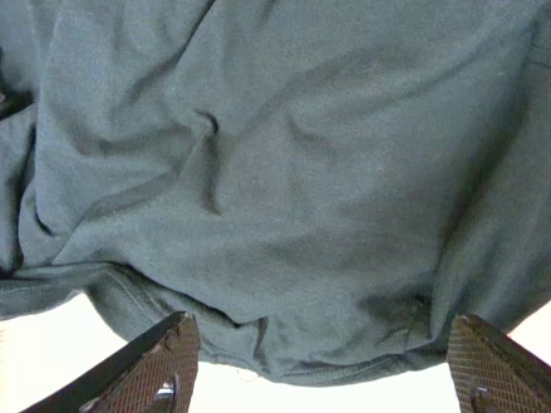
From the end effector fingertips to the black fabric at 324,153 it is 140 millimetres.
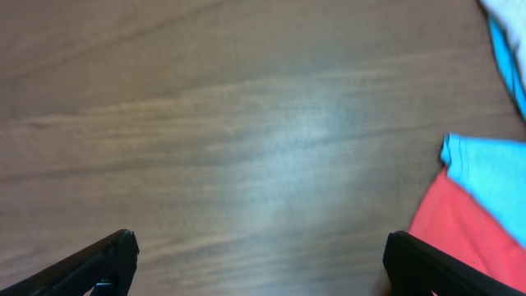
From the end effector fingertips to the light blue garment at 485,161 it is 241 millimetres.
